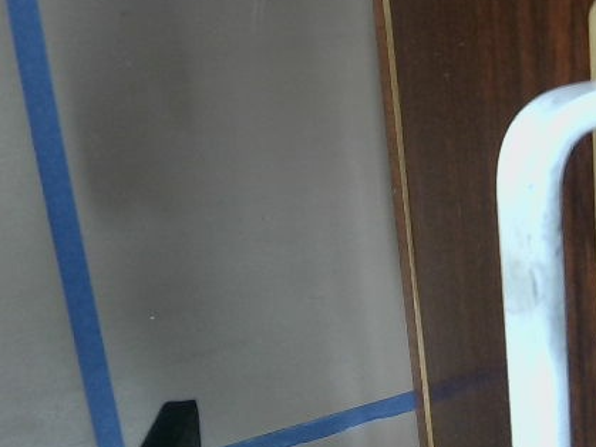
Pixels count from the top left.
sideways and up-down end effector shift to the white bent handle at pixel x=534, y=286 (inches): right 1.0, up 1.5
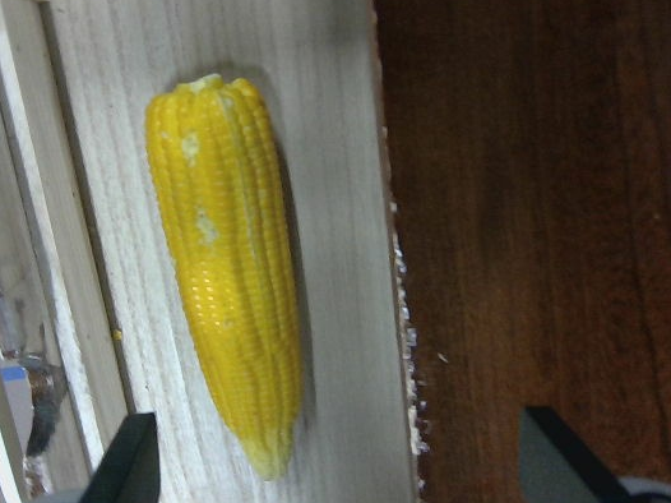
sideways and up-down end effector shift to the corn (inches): left 1.5, up 0.4
